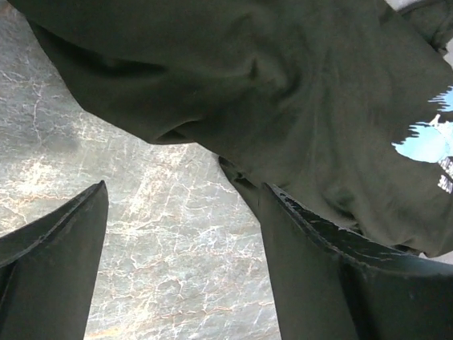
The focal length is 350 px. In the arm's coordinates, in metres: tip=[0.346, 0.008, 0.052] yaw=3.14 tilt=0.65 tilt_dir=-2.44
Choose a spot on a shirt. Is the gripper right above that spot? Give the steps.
Shirt: at (259, 59)
Going straight down, the gripper lands at: (141, 150)
Error right in the image ≈ 0.051 m
Error up in the image ≈ 0.046 m
Image right, in the arm's axes = (cos(yaw), sin(yaw)) = (cos(3.14), sin(3.14)) = (-1.000, 0.002)
Image up, in the arm's axes = (-sin(yaw), cos(yaw)) = (-0.002, -1.000)
Move = error right × image right + error up × image up = 0.051 × (-1.000, 0.002) + 0.046 × (-0.002, -1.000) = (-0.051, -0.046) m
New position = tip + move = (0.346, 0.008) + (-0.051, -0.046) = (0.295, -0.038) m
Distance to move = √((-0.051)² + (-0.046)²) = 0.069 m
Lined up (within 0.02 m)? 0.069 ≥ 0.02, so no
